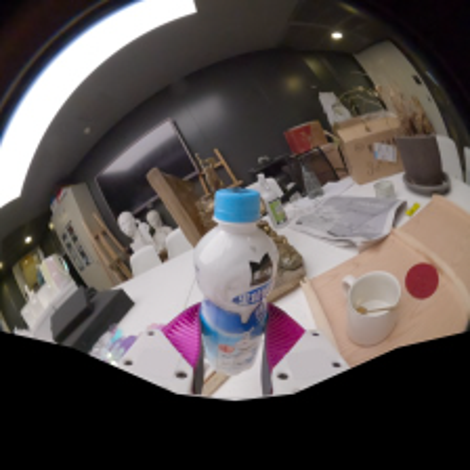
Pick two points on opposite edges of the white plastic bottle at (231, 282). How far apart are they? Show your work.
Actual size: about 4.1 cm
Edges: (198, 282), (273, 282)
Size in pixels = 273 - 198 = 75 px
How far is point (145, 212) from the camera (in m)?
2.405
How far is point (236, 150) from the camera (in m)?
2.182
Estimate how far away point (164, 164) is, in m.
2.163
